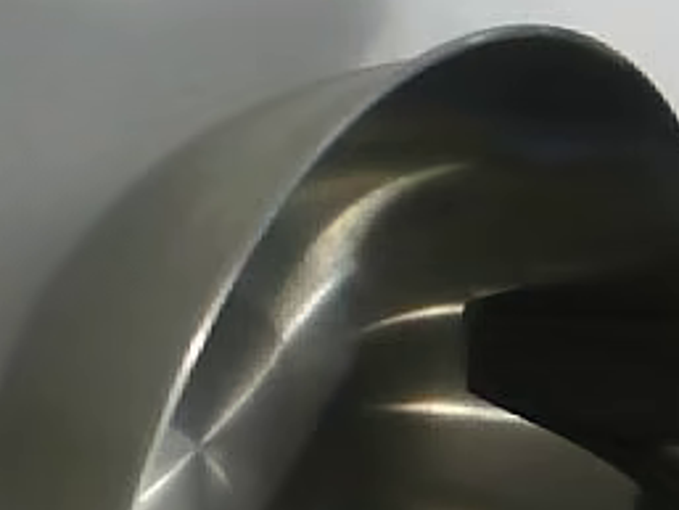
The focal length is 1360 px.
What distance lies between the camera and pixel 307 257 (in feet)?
1.17

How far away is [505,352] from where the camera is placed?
1.172 ft

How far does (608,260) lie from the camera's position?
34.5 centimetres

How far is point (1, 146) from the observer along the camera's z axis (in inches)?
12.95

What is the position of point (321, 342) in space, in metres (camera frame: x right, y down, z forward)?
(-0.005, 0.024, 0.374)

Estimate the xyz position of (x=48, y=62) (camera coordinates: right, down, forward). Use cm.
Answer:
(-7.2, -4.8, 33.4)

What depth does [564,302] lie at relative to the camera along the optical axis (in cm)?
35.4

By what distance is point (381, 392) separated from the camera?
14.99 inches

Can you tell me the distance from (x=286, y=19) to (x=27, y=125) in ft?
0.28

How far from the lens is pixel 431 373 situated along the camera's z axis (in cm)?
37.9

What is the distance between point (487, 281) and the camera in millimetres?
362

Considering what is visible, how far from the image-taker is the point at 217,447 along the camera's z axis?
0.37m

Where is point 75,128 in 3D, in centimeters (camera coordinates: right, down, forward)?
(-6.7, -3.2, 34.2)
